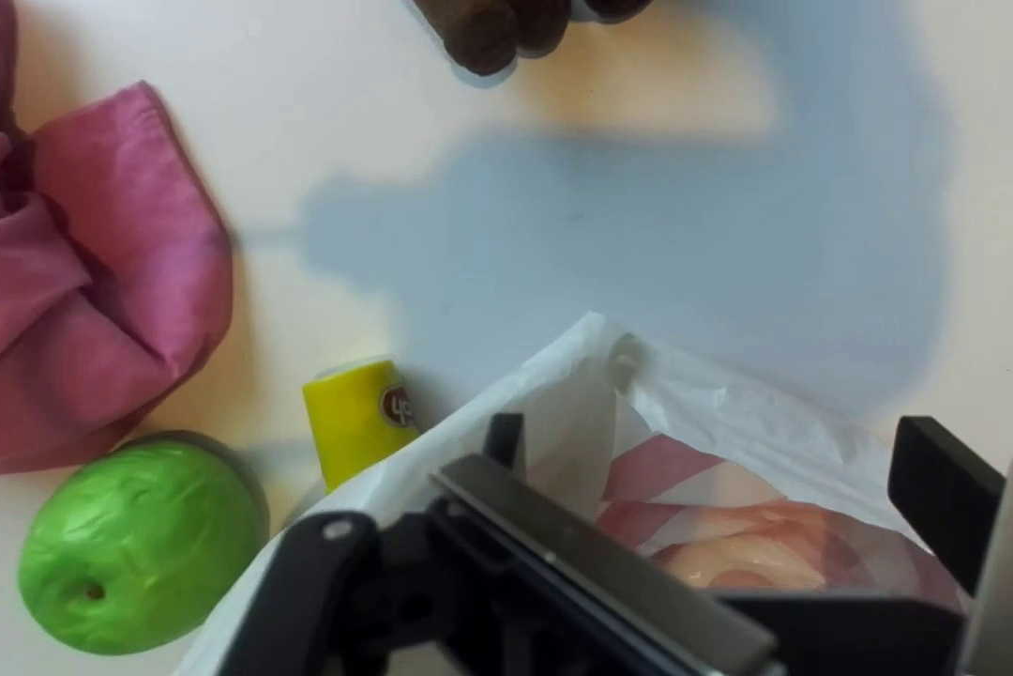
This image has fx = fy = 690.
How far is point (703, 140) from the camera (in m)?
0.293
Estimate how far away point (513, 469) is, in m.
0.129
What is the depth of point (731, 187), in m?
0.296
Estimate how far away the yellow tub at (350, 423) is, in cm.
26.9
